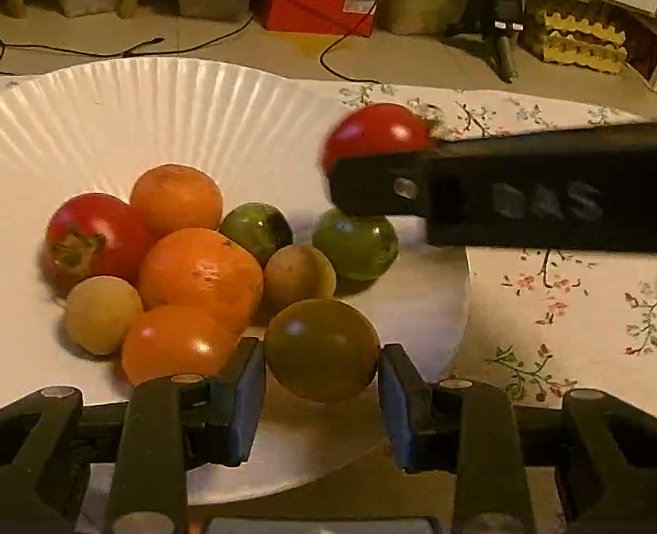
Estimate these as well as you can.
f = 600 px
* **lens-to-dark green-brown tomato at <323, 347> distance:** 149 mm
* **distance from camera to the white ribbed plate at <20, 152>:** 220 mm
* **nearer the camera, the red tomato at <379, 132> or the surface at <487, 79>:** the red tomato at <379, 132>
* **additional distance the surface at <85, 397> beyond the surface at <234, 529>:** 106 mm
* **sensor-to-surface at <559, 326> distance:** 260 mm
